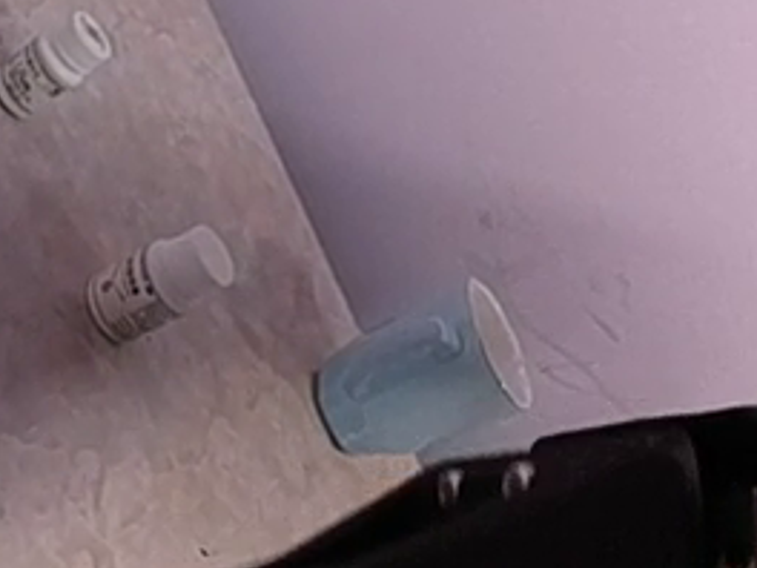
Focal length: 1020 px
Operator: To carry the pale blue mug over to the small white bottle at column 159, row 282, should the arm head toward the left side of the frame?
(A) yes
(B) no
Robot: A
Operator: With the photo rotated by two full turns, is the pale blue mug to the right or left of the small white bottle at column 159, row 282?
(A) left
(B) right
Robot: B
